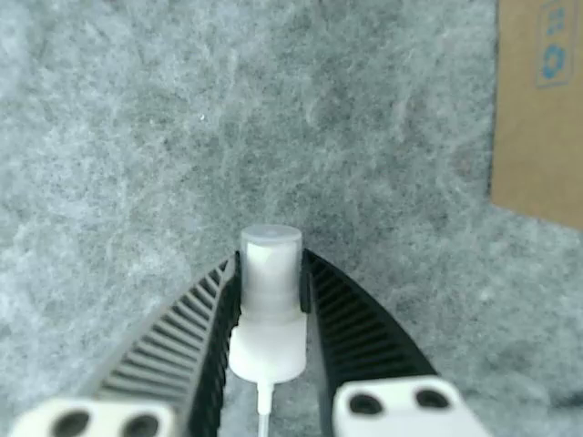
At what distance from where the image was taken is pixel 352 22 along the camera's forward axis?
4.38 inches

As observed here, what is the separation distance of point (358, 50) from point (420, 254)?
0.062 meters

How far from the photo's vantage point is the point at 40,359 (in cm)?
12.8

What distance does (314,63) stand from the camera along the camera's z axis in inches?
4.45

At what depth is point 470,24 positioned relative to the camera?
11.2 centimetres

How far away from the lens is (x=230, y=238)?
0.401 ft

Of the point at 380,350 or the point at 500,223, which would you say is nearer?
the point at 380,350

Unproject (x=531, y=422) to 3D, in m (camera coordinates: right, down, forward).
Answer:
(0.081, 0.067, 0.137)

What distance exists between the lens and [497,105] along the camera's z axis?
11.5 cm

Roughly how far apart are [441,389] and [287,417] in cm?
7.6

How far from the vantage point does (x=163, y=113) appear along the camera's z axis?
0.114m

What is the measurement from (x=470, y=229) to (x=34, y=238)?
12.9 cm

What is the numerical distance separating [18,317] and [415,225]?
0.404 feet

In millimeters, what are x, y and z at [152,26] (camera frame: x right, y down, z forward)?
(-37, -52, 110)

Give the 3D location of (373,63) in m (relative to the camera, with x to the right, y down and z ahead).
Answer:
(0.023, -0.044, 0.113)

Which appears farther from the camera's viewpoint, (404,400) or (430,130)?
(430,130)

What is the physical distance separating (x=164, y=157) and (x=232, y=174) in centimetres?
2.0

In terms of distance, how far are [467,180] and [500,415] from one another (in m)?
0.080

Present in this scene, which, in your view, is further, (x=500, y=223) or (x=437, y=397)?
(x=500, y=223)

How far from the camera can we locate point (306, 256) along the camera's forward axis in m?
0.119

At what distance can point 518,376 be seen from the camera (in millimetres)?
134
